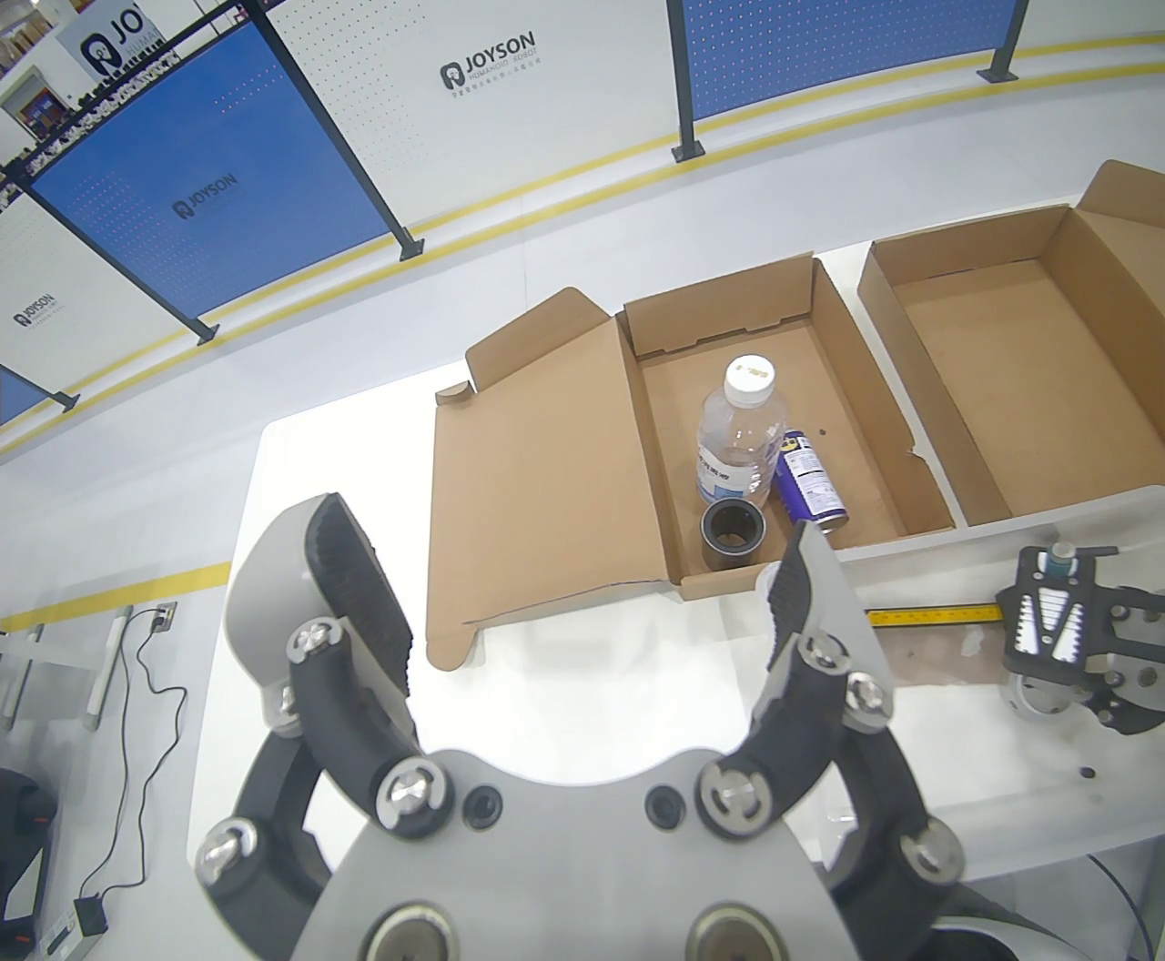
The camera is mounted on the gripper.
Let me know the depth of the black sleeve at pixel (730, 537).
The camera is 37.2 cm from the black sleeve at pixel (730, 537).
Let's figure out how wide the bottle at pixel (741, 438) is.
5.9 cm wide.
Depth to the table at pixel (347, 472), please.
59.6 cm or so.
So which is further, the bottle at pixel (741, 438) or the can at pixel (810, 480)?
The can sits farther back.
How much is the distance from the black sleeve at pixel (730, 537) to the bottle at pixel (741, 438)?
About 10.3 cm, straight-line.
